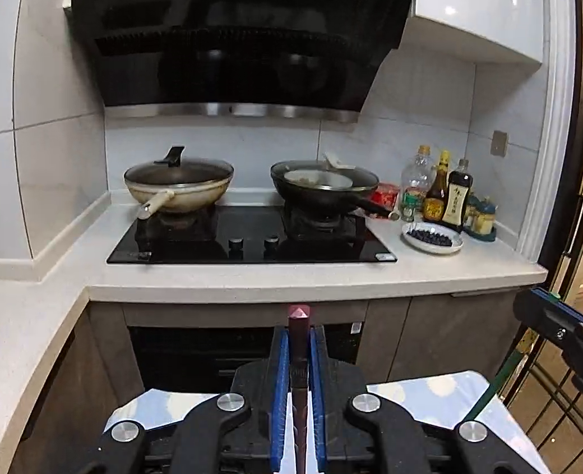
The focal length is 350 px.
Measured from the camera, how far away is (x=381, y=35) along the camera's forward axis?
79.5cm

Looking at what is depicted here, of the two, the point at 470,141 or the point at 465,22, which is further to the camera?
the point at 470,141

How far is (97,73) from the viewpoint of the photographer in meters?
0.883

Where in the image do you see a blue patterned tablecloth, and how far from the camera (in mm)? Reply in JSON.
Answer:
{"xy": [444, 392], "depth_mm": 542}

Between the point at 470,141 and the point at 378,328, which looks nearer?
the point at 378,328

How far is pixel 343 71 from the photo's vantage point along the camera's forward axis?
39.61 inches

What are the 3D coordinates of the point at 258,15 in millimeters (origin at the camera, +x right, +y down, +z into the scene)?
(-85, -560, 741)

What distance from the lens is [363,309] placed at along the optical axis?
2.731 ft

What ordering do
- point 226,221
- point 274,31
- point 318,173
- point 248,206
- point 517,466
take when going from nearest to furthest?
point 517,466
point 274,31
point 318,173
point 226,221
point 248,206

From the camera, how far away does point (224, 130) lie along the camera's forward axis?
1167 millimetres

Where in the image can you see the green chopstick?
(494,386)

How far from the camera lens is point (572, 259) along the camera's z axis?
0.823m

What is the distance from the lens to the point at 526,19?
75.8cm

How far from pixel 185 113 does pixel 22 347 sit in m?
0.884

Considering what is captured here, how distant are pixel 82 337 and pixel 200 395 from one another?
14.65 inches

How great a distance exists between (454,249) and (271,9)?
0.840 m

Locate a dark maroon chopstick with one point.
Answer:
[299, 386]

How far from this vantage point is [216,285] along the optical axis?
28.85 inches

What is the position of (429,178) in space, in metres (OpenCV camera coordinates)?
(0.523, -0.225, 1.231)

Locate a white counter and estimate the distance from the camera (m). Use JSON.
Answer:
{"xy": [242, 274], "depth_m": 0.788}

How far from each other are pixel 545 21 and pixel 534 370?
1239mm
